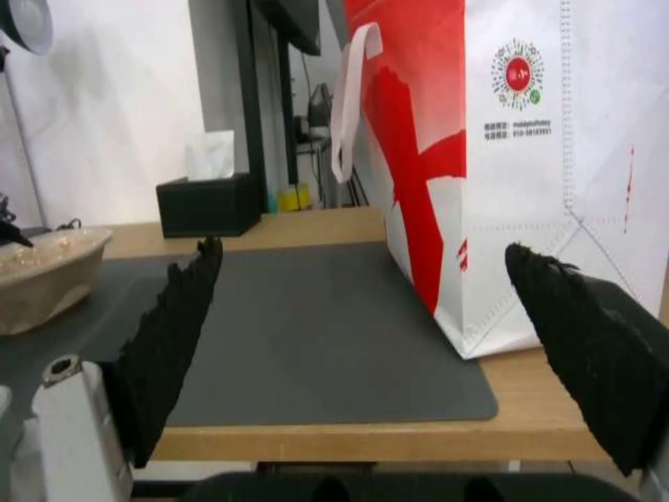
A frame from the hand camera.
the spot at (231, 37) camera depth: 1.042 m
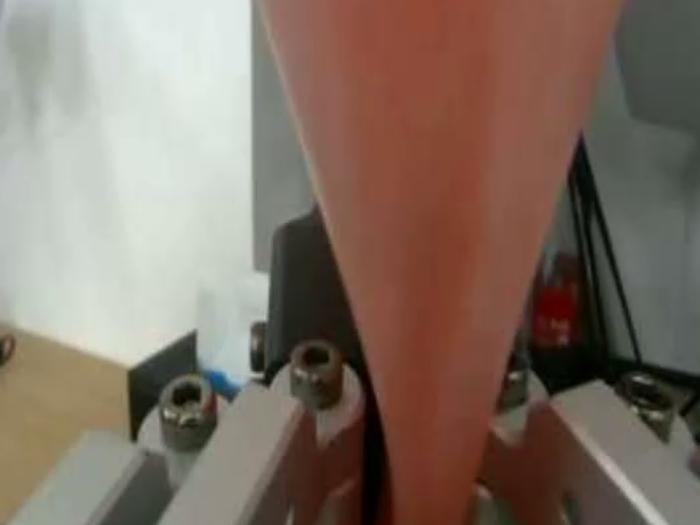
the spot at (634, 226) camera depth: 2.818 m
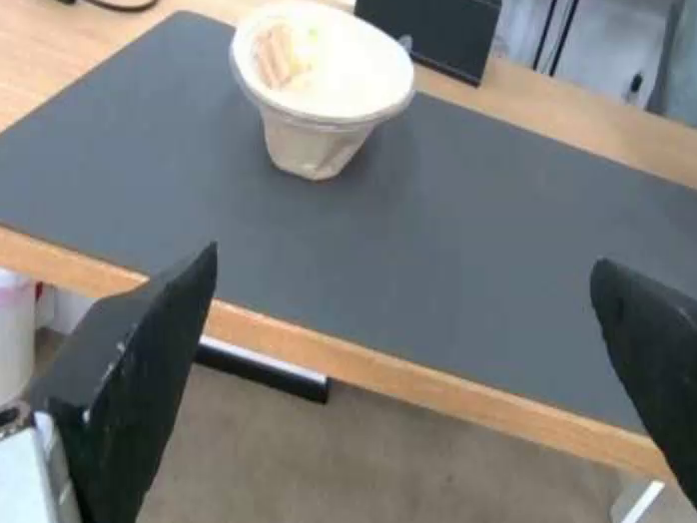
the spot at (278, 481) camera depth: 1.136 m
